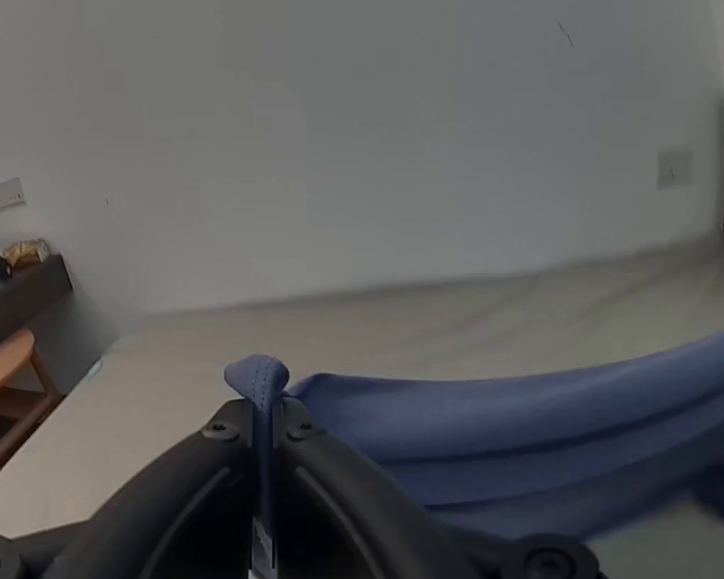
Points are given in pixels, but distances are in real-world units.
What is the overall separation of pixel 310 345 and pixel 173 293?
1.651 feet

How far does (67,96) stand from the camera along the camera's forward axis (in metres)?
0.842

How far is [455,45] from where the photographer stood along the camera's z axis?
0.860 metres

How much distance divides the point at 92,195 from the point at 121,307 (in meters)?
0.384

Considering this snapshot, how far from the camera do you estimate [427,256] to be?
108.7 centimetres

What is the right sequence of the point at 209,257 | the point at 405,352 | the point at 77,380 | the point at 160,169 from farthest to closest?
the point at 77,380
the point at 209,257
the point at 160,169
the point at 405,352

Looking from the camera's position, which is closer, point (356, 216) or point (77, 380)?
point (356, 216)

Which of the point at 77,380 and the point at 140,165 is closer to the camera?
the point at 140,165

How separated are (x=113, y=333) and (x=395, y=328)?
95.0 cm

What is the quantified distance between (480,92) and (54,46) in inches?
47.97

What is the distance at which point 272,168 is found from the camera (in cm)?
97.1

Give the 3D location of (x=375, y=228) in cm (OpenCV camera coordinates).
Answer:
(3.6, -15.9, 105.0)

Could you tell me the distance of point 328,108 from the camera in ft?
2.998

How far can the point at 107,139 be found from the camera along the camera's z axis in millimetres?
909

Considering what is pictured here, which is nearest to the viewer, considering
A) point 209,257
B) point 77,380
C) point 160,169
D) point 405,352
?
point 405,352

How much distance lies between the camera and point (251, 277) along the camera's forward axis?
1.102m

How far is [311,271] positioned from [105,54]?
857mm

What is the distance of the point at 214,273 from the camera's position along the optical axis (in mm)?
1095

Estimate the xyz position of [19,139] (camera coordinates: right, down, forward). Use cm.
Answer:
(-107.4, -45.6, 88.0)

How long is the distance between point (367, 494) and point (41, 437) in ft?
3.007

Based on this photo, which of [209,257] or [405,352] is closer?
[405,352]

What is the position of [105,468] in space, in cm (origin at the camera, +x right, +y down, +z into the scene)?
(-43.6, 34.8, 58.3)

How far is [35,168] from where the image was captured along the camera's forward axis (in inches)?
36.46
